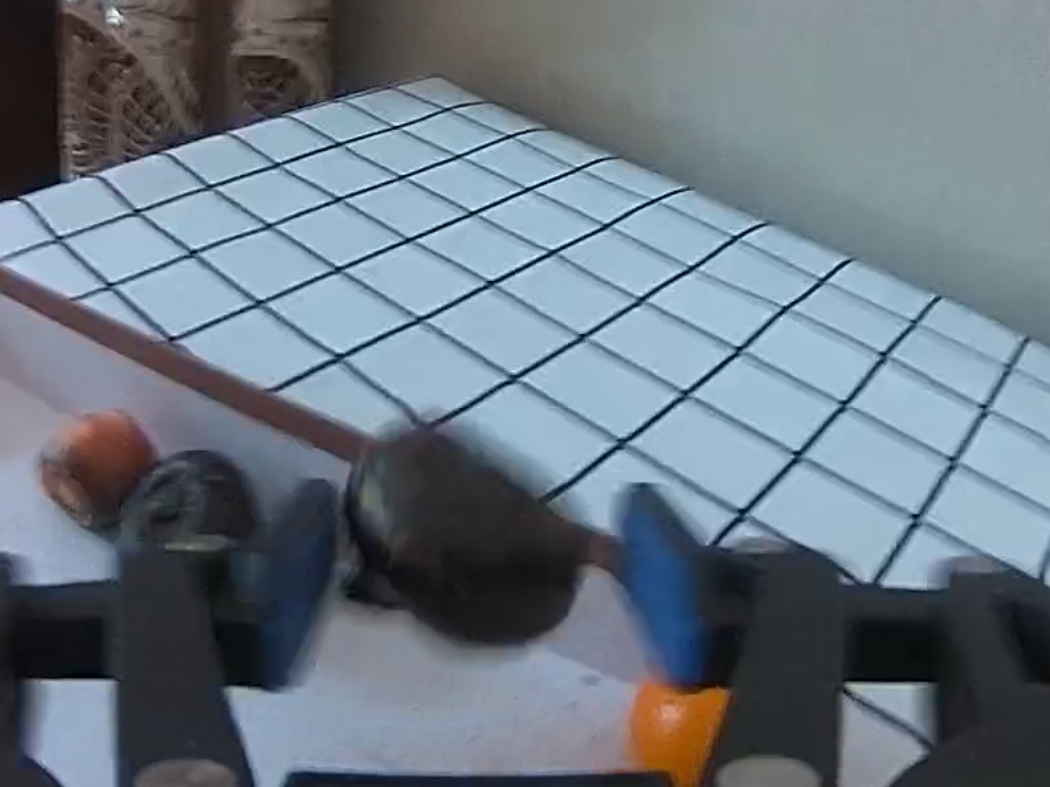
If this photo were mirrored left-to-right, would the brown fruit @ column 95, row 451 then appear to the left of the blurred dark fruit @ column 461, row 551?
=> No
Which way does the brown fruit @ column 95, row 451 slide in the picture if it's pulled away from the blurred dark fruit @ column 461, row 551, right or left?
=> Left
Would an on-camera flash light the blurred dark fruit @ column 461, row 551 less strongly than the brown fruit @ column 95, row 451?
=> No
